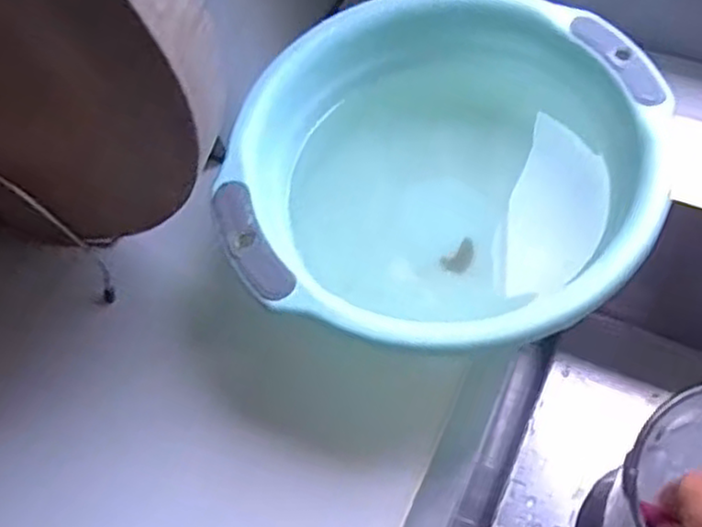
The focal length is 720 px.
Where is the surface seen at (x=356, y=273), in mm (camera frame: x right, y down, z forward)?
(5, 7, 489)

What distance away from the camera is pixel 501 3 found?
1.511ft

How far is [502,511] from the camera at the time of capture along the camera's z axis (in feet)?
1.976

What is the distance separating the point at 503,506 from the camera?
0.604 m

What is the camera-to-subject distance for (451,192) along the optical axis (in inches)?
19.92

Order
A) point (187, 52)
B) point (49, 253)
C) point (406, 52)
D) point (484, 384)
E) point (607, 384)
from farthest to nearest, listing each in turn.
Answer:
point (607, 384) > point (49, 253) > point (406, 52) > point (484, 384) > point (187, 52)

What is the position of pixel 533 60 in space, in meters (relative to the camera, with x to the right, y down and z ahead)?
(0.123, -0.137, 0.472)

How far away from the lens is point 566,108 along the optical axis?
1.568 ft

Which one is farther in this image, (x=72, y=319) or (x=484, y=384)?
(x=72, y=319)

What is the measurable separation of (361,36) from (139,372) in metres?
0.272

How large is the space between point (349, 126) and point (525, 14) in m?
0.139

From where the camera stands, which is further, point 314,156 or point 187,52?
point 314,156

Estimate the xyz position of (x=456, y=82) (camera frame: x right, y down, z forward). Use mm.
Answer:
(73, -125, 491)

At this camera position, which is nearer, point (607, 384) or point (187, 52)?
point (187, 52)

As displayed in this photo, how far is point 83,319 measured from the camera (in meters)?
0.528

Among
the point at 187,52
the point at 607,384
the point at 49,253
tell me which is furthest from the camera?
the point at 607,384

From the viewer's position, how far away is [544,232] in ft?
1.642

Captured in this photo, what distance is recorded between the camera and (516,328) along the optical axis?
37.2 centimetres

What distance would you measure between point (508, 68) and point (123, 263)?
29.4cm

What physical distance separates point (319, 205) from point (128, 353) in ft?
0.551

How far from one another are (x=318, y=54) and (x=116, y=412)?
0.278m

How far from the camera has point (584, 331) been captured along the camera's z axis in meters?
0.667

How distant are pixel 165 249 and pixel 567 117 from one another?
0.289 meters
